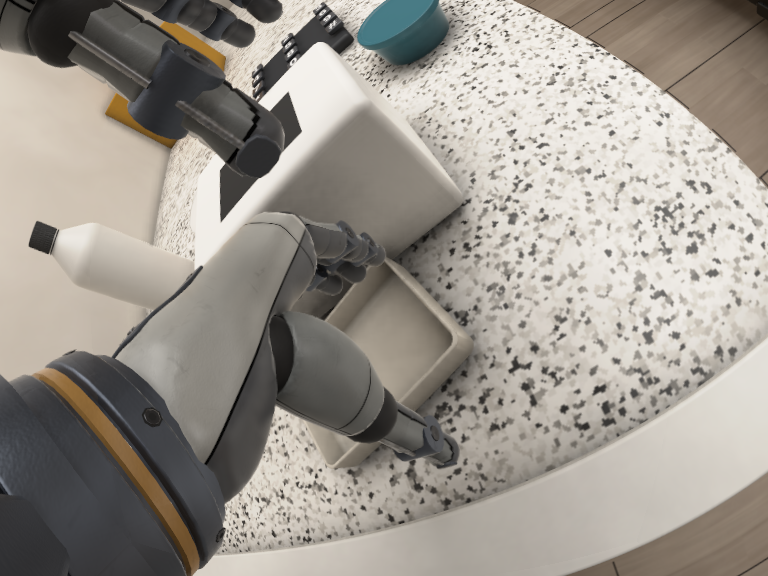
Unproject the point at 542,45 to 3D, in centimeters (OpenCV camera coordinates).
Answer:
(15.0, -22.9, 28.0)

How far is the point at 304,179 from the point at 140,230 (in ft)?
2.65

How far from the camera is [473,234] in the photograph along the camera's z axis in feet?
0.90

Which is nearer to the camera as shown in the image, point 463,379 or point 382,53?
point 463,379

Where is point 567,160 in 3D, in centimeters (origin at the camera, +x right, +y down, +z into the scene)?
(13.4, -9.3, 24.0)

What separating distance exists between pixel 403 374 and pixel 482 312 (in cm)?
7.4

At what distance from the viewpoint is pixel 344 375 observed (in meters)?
0.10

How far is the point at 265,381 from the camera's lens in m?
0.08

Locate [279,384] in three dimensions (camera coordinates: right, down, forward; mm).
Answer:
(-28, 26, 96)

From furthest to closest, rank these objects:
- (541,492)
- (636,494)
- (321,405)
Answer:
(541,492), (636,494), (321,405)

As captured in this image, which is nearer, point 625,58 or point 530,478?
point 530,478

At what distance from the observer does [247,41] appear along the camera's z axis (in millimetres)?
143

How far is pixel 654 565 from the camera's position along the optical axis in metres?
0.63

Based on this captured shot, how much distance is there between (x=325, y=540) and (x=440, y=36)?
1.728ft

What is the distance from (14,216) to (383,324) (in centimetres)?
81.0

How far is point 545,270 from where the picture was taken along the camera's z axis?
0.23 metres

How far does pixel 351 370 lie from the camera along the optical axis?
106 mm

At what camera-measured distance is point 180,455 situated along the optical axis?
57 millimetres

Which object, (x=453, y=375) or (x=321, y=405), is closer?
(x=321, y=405)

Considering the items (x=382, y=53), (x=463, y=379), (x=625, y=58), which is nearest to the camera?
(x=463, y=379)

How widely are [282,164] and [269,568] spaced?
1.082 ft

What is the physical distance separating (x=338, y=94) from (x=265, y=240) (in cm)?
13.7

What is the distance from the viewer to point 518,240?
9.81 inches
